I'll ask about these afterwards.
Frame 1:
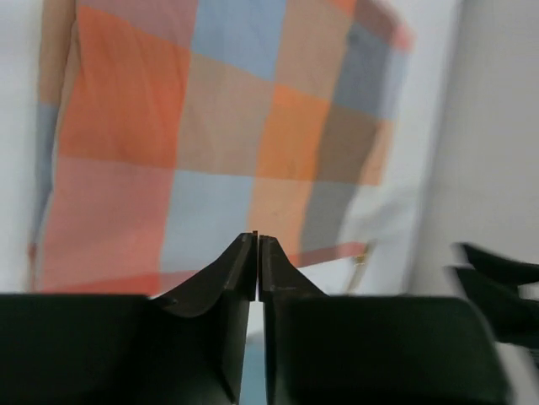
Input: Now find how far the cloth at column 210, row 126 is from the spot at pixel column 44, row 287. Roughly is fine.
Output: 19 centimeters
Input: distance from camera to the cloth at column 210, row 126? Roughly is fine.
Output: 32 centimeters
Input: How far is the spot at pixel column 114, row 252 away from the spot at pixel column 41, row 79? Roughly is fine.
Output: 14 centimeters
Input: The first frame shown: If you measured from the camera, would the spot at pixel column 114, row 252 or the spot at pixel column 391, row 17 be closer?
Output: the spot at pixel column 114, row 252
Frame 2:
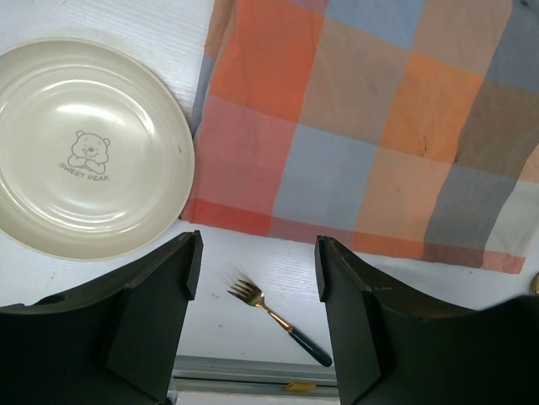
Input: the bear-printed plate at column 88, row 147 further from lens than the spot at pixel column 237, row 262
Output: no
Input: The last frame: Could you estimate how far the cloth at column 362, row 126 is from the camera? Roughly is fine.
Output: 36 centimeters
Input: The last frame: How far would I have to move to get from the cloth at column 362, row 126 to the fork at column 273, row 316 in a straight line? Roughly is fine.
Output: 25 centimeters
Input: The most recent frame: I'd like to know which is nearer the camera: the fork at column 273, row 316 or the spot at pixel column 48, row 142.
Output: the spot at pixel column 48, row 142
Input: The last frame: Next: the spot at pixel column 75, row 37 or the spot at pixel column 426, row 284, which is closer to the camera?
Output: the spot at pixel column 75, row 37
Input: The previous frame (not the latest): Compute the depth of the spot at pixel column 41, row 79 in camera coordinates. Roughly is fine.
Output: 22 centimeters
